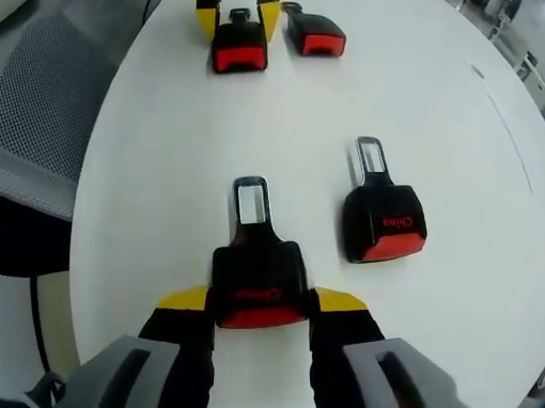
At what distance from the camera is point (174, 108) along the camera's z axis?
0.570ft

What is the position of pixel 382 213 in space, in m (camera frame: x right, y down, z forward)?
(0.066, 0.006, 0.125)

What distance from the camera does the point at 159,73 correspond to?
19.0 cm

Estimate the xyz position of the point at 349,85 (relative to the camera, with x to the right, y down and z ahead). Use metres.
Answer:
(0.080, -0.117, 0.197)

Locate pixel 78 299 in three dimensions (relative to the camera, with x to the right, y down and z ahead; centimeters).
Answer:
(-14.6, 7.6, 11.5)

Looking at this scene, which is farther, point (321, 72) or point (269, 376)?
point (321, 72)

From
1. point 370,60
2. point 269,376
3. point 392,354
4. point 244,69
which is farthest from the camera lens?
point 370,60

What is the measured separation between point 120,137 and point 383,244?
0.219 metres

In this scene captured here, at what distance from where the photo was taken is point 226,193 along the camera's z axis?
0.497ft

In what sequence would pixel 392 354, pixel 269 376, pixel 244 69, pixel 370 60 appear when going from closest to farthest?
pixel 392 354 → pixel 269 376 → pixel 244 69 → pixel 370 60

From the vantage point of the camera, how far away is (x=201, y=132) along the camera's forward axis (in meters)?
0.166

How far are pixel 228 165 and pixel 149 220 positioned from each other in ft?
0.227

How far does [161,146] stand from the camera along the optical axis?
160 mm

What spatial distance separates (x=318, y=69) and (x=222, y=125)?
121 mm

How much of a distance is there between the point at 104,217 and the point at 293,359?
16.8 cm

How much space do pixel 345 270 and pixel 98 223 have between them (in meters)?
0.182

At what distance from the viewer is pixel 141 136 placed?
0.163 metres

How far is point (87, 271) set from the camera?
0.123 m

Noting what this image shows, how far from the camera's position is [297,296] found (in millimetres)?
108

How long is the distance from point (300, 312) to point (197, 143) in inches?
5.40

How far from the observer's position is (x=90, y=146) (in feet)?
0.513

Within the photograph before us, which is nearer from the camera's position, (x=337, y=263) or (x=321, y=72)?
(x=337, y=263)
